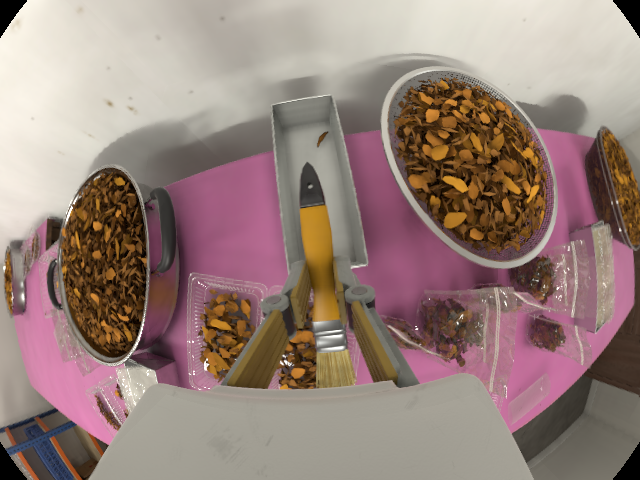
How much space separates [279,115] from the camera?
0.332 m

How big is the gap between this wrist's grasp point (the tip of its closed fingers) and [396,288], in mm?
199

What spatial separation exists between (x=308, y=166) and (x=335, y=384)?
0.192 meters

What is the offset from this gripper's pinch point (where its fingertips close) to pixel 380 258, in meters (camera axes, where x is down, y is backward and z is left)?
(-0.003, -0.164, -0.090)

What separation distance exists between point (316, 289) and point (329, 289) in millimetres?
10

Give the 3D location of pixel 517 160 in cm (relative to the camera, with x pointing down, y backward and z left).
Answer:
(-11.1, -22.0, -27.6)

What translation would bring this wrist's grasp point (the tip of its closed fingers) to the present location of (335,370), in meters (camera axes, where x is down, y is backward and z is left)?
(0.081, -0.005, -0.012)

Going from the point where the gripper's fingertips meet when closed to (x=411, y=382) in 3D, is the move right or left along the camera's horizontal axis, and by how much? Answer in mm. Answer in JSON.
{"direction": "right", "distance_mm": 31}

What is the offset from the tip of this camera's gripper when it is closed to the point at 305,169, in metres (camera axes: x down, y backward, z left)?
(-0.089, -0.012, 0.013)

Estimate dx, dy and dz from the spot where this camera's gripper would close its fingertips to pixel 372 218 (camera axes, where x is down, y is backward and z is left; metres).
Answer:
(-0.064, -0.172, -0.079)

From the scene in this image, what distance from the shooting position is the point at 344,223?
1.115 ft

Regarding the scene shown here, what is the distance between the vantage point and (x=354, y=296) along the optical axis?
11.7 centimetres

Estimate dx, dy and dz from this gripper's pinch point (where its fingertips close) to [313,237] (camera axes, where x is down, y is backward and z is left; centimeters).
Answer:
(-3.3, -0.8, 0.6)

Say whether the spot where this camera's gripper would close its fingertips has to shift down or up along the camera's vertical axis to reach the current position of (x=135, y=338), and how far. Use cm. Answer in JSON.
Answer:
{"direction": "down", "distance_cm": 13.0}

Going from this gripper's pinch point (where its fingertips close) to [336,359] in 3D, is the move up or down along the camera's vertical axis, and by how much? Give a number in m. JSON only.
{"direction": "down", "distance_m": 0.070}

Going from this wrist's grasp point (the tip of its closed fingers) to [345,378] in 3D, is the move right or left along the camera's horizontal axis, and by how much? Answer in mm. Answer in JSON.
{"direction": "right", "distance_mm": 21}

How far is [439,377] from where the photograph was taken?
0.302 m

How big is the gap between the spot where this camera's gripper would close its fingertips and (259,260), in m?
0.198

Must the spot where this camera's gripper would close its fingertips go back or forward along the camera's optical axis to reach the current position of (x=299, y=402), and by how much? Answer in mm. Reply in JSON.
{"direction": "back", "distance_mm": 126}
